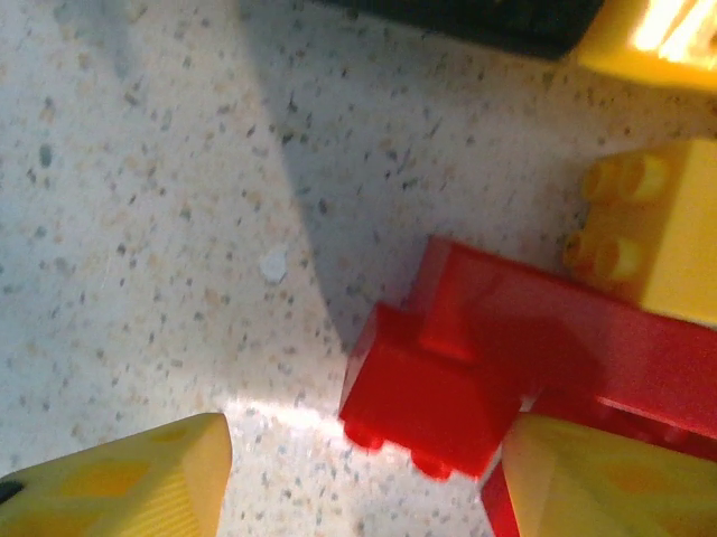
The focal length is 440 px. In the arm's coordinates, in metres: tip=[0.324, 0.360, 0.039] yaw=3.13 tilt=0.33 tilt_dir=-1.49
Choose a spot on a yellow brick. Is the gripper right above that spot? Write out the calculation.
Yellow brick: at (645, 246)
Spot straight below the gripper: (366, 435)
Gap right in the image ≈ 0.053 m
Gap up in the image ≈ 0.041 m
Image right, in the arm's axes = (cos(yaw), sin(yaw)) = (cos(3.13), sin(3.13)) = (-1.000, 0.012)
Image up, in the arm's axes = (-sin(yaw), cos(yaw)) = (-0.012, -1.000)
Move = gap right × image right + gap up × image up = 0.053 × (-1.000, 0.012) + 0.041 × (-0.012, -1.000) = (-0.053, -0.040) m
Goal = tip + move = (0.324, 0.360) + (-0.053, -0.040) = (0.271, 0.320) m
Length of the move = √((-0.053)² + (-0.040)²) = 0.066 m
Lined up (within 0.02 m)? 0.066 ≥ 0.02, so no
